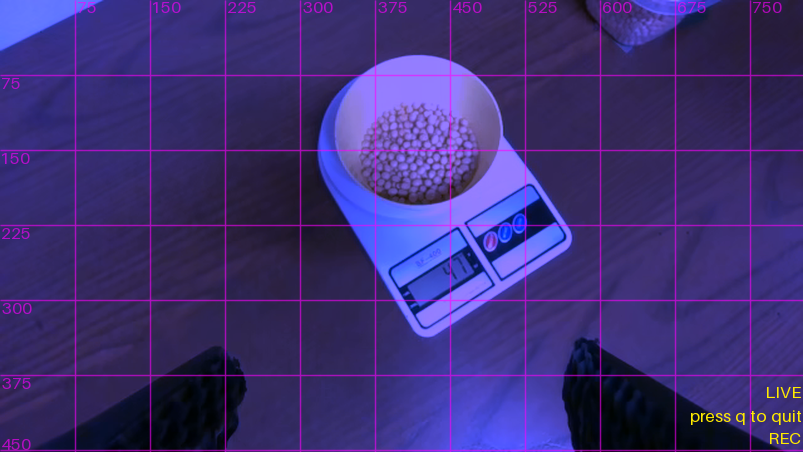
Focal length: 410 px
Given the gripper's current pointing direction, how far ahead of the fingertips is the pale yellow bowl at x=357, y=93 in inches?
About 9.7 in.
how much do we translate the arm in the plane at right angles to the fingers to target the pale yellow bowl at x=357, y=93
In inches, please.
1.4 in left; 1.1 in up.
